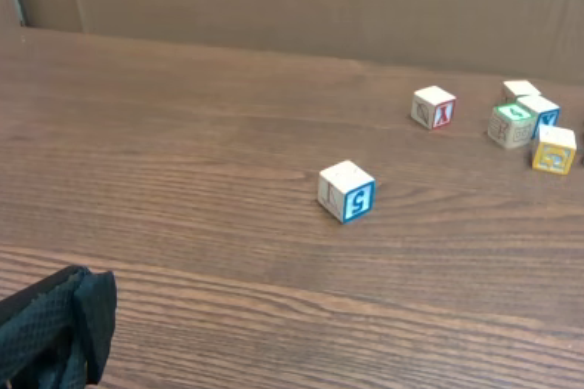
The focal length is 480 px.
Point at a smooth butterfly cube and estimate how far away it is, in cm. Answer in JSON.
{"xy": [345, 184], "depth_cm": 34.9}
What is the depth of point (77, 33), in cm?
72.9
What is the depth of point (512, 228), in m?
0.358
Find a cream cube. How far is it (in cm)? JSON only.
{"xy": [433, 102], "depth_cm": 46.8}
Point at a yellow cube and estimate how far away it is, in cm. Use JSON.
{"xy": [556, 141], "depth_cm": 41.5}
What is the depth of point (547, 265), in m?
0.329
